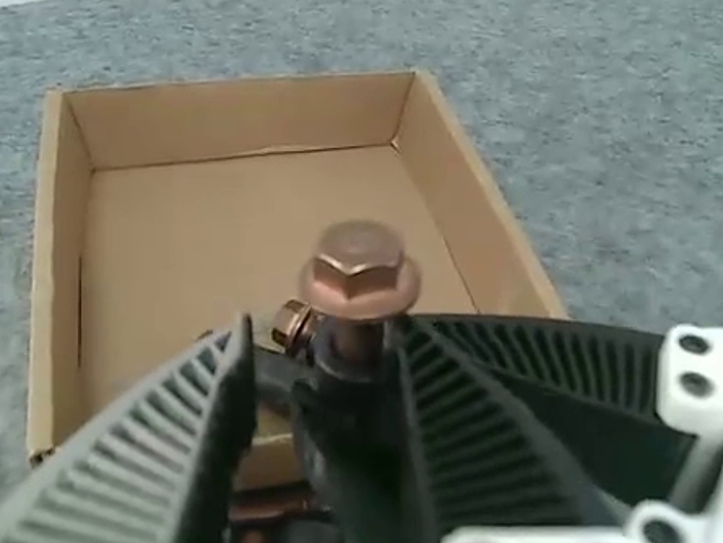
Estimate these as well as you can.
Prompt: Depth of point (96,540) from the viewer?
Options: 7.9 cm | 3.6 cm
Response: 7.9 cm

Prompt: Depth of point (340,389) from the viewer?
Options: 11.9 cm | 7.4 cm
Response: 11.9 cm

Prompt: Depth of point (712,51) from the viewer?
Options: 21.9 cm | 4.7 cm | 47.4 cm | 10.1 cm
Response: 47.4 cm

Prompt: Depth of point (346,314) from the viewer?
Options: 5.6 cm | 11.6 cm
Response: 11.6 cm

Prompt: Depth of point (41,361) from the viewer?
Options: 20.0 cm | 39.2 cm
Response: 20.0 cm

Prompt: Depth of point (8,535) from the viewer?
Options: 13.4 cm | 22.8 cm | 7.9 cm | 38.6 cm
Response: 7.9 cm

